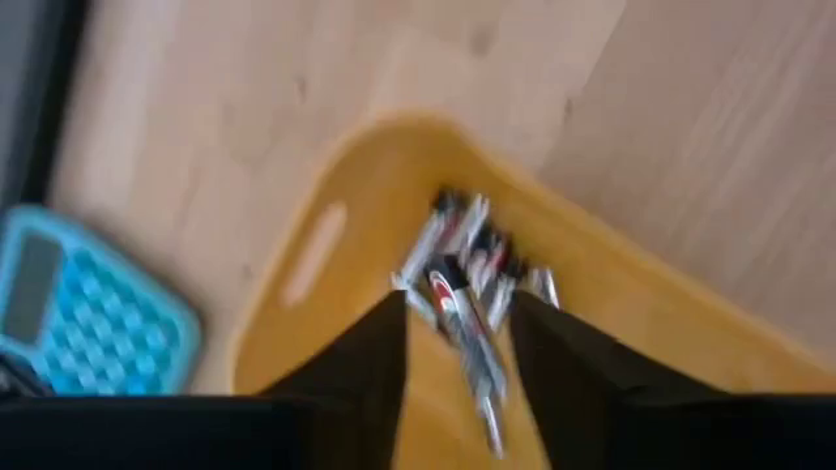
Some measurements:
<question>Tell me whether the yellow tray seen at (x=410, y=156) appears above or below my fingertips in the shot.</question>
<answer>The yellow tray seen at (x=410, y=156) appears above the fingertips in the shot.</answer>
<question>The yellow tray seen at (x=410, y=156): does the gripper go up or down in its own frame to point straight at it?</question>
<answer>In gripper coordinates, the vertical direction toward the yellow tray seen at (x=410, y=156) is up.</answer>
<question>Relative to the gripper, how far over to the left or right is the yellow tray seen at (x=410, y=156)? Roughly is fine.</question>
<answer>Compared with the fingertips, the yellow tray sits off to the side by 14mm to the left.</answer>
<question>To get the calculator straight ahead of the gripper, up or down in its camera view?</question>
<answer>In my own camera frame, to point at the calculator I have to go down.</answer>
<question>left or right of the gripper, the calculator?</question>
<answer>To grasp the calculator, the jaws have to slide left.</answer>
